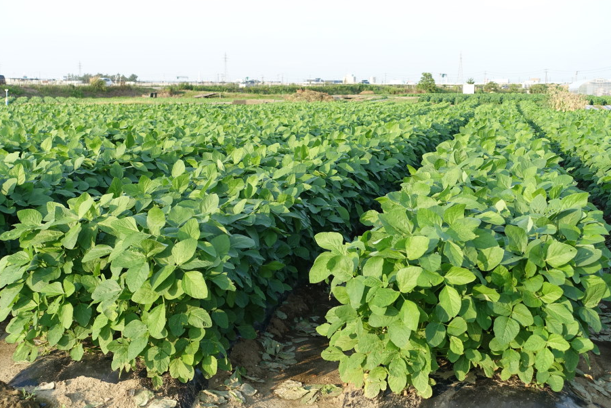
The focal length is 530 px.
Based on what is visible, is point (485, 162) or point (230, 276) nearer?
point (230, 276)

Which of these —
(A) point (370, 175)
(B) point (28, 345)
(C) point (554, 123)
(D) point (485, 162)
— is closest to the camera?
(B) point (28, 345)

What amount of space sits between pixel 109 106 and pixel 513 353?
55.6 feet

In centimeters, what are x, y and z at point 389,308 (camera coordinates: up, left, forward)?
(-48, -38, 242)

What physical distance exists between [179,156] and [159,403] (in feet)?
11.4

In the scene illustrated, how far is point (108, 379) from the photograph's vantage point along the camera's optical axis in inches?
111

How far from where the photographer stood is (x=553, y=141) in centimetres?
1090

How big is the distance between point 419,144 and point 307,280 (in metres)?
4.74

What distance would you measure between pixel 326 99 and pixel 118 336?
39985mm

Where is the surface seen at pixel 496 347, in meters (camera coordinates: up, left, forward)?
(-0.69, -0.93, 2.57)

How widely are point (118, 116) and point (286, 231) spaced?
281 inches

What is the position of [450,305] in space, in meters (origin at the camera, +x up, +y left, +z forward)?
(-0.45, -0.64, 2.34)

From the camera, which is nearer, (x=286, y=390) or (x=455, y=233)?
(x=455, y=233)

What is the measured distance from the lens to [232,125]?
7895 mm

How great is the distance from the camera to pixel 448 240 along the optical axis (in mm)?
2355

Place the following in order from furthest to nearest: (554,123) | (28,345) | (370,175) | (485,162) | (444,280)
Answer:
(554,123) → (370,175) → (485,162) → (28,345) → (444,280)

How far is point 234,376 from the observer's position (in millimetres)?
3018

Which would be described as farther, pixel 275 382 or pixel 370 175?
pixel 370 175

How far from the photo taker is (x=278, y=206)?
3.37 metres

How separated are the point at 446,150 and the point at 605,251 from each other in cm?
269

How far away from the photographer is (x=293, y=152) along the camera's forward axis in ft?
18.0

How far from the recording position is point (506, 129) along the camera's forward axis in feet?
31.1

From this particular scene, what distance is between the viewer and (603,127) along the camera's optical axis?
1071 centimetres
